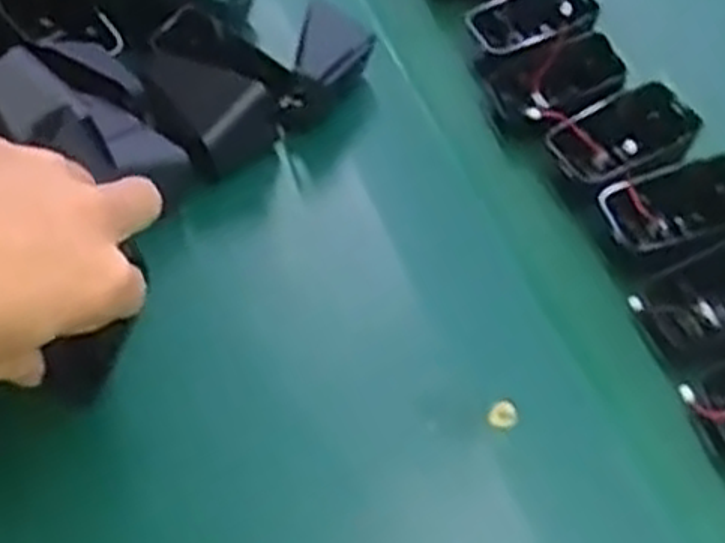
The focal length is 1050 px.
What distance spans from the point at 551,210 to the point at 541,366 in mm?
104

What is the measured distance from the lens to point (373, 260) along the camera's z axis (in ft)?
1.573

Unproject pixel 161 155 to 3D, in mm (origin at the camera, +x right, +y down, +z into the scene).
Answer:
(-92, -53, 482)

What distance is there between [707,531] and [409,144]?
0.241 meters

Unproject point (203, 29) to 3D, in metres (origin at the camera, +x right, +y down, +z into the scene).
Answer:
(-0.083, -0.126, 0.546)

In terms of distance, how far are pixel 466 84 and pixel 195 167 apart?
0.180m

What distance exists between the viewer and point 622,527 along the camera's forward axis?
0.395 metres

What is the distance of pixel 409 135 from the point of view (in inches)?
21.36

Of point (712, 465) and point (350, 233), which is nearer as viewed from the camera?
point (712, 465)

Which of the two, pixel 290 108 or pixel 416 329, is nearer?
pixel 416 329

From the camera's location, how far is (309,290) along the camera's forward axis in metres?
0.462

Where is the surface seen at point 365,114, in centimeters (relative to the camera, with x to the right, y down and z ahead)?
(0.2, -8.3, 55.6)

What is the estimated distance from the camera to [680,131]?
1.689 feet

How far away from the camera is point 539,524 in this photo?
39.5cm

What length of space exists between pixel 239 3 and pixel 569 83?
0.626 ft

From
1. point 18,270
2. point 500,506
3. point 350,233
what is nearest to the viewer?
point 18,270

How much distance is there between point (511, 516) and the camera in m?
0.396

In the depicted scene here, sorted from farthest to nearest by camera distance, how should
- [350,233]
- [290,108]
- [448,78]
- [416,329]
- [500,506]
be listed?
[448,78]
[290,108]
[350,233]
[416,329]
[500,506]

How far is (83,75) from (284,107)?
0.338 ft

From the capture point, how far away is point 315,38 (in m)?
0.550

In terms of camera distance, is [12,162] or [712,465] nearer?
[12,162]

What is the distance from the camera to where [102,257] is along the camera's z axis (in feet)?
1.102

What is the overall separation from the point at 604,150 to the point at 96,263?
285mm
